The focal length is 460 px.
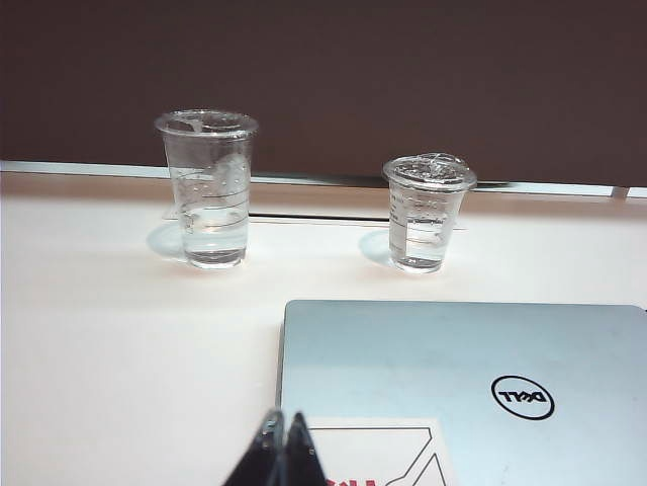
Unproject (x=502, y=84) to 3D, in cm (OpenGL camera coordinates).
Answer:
(24.5, 22.9, -66.3)

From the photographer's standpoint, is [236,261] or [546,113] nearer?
[236,261]

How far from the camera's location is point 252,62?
635 mm

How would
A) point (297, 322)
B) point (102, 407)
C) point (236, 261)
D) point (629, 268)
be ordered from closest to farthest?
point (102, 407), point (297, 322), point (236, 261), point (629, 268)

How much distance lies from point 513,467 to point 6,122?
2.500ft

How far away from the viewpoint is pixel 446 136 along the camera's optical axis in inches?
27.45

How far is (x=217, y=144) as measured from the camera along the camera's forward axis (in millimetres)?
415

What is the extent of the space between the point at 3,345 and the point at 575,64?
0.749m

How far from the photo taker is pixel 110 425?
298 millimetres

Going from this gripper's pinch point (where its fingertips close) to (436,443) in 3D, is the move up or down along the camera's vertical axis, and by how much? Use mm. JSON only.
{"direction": "down", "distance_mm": 81}

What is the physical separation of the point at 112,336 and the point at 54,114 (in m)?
0.444

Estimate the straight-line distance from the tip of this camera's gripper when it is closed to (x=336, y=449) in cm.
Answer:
19.3

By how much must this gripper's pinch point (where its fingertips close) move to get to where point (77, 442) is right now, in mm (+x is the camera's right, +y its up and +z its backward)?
(-148, -85, -190)

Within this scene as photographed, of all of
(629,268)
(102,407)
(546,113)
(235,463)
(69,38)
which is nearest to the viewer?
(235,463)

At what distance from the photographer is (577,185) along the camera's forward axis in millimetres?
780

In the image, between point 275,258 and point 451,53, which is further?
point 451,53

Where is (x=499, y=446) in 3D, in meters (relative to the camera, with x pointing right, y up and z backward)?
(0.101, -0.121, -0.278)

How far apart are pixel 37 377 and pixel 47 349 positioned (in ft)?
0.106

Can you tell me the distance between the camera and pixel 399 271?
0.501 metres

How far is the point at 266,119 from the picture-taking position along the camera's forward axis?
0.675 metres

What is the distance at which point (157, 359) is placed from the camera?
0.355 metres

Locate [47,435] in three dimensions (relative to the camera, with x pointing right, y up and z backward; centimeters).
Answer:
(-17.9, -12.0, -28.8)

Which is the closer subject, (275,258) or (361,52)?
(275,258)

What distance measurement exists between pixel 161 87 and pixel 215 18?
12.3 centimetres

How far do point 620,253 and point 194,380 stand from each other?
525mm

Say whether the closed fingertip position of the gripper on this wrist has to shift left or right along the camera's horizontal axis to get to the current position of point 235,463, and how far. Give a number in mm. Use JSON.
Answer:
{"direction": "left", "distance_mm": 49}

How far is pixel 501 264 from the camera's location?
0.529 m
